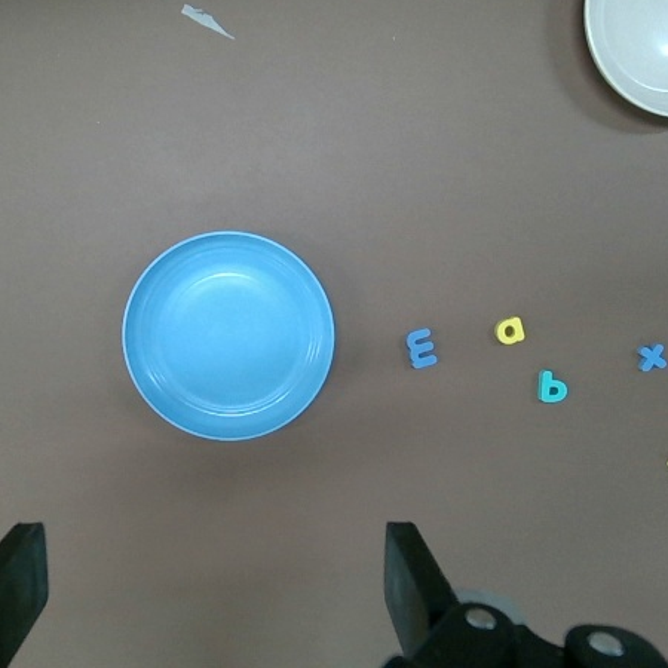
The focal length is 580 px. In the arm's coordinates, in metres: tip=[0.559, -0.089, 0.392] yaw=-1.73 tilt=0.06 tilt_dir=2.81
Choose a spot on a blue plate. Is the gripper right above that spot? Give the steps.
Blue plate: pixel (227, 315)
Spot straight below the gripper: (247, 322)
Error right in the picture ~ -0.020 m
Error up in the picture ~ 0.008 m
Picture right, in the arm's axes = (cos(yaw), sin(yaw)) = (cos(-1.73), sin(-1.73)) = (-0.159, -0.987)
Picture up, in the arm's axes = (-sin(yaw), cos(yaw)) = (0.987, -0.159)
Move = error right * picture right + error up * picture up = -0.020 * (-0.159, -0.987) + 0.008 * (0.987, -0.159) = (0.011, 0.018) m
Target = tip + move = (0.559, -0.089) + (0.011, 0.018) = (0.570, -0.071) m
Distance to move = sqrt(0.011**2 + 0.018**2) = 0.021 m
Lined up (within 0.02 m)? 0.021 >= 0.02, so no
